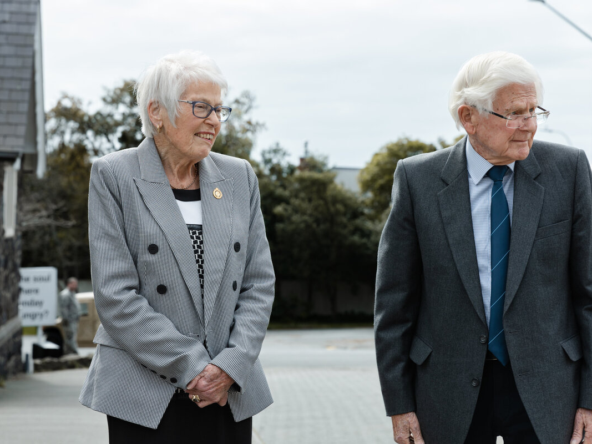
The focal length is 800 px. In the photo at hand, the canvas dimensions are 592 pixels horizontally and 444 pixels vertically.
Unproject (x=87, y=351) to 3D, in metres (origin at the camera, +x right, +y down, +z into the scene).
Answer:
(-5.59, 3.47, 21.47)

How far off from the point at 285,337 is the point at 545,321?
26153 millimetres

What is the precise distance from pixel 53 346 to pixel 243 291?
1526cm

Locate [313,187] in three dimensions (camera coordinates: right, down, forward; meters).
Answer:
(0.82, -1.63, 38.15)

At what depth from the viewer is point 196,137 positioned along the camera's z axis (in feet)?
9.73

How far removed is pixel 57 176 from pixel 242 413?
1404 inches

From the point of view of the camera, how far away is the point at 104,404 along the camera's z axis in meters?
2.80

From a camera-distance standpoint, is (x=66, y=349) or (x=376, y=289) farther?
(x=66, y=349)

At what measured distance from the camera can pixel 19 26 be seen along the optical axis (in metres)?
12.8

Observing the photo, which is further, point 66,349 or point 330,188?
point 330,188

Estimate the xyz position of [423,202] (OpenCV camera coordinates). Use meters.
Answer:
(0.48, -0.07, 2.98)

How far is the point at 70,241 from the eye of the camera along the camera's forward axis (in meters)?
38.1

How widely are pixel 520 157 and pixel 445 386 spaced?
858 millimetres

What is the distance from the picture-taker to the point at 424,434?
292 cm

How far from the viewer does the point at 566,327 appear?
2.82 meters

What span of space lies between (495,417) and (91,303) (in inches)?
818

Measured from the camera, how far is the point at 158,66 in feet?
9.72

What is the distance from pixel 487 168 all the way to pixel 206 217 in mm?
1050

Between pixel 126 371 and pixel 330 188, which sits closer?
pixel 126 371

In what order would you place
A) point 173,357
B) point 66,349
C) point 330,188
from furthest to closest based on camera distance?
1. point 330,188
2. point 66,349
3. point 173,357

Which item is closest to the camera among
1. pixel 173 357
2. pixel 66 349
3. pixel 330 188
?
pixel 173 357

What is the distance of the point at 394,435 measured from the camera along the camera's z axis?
9.83 feet

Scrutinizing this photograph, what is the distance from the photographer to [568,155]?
295cm
